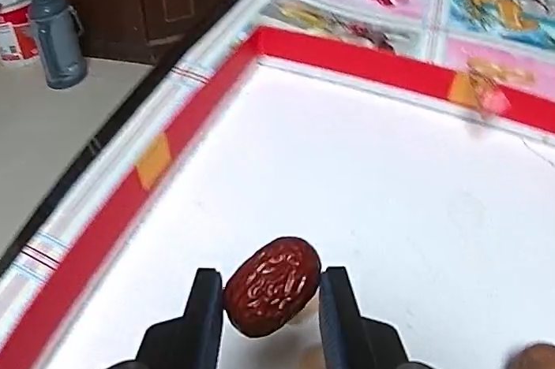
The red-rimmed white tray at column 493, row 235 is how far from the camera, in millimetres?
Estimated at 213 mm.
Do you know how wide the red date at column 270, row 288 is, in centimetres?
1.8 cm
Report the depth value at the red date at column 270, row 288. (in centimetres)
It's 11.2 cm away.
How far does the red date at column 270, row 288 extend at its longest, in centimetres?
It's 2.7 cm long.
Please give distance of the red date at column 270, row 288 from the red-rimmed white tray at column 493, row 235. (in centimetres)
It comes to 14.8 cm.
